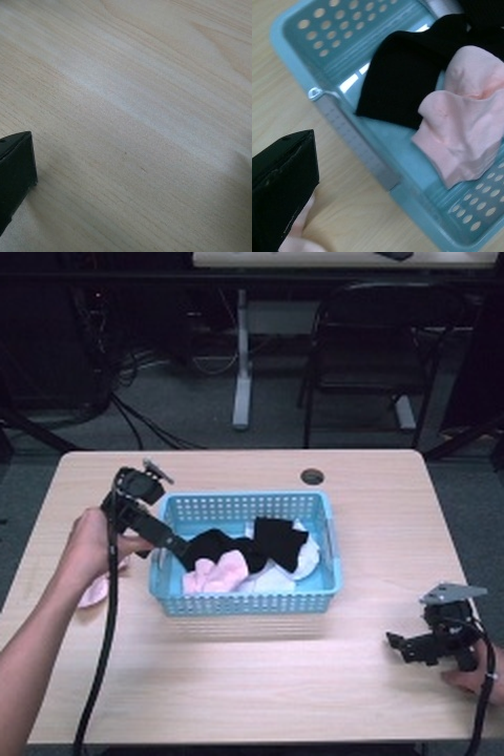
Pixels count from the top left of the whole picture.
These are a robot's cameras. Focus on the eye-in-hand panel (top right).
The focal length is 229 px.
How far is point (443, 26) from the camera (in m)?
0.236
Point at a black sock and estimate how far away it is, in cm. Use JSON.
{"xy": [405, 74], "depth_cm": 23.8}
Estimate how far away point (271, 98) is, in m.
0.237
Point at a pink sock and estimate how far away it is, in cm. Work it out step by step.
Pixel: (466, 128)
Edge pixels: (431, 93), (500, 141)
Size in pixels = sqrt((500 - 431)^2 + (141 - 93)^2) = 84 px
Real size ≈ 8.1 cm
Distance = focal length * real size / size in pixels = 229 * 8.1 / 84 = 22.1 cm
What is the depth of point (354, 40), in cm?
23.8
